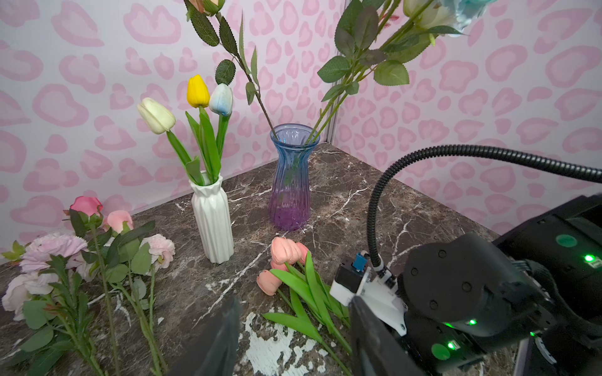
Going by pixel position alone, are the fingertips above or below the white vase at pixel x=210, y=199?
below
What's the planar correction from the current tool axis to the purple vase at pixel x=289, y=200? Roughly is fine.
11 mm left; 150 mm down
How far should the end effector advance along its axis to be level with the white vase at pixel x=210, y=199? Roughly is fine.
245 mm
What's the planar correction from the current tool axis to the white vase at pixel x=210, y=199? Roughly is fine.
141 mm left; 88 mm down
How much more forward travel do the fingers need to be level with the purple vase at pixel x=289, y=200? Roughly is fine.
346 mm
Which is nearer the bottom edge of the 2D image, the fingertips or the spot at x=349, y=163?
the fingertips
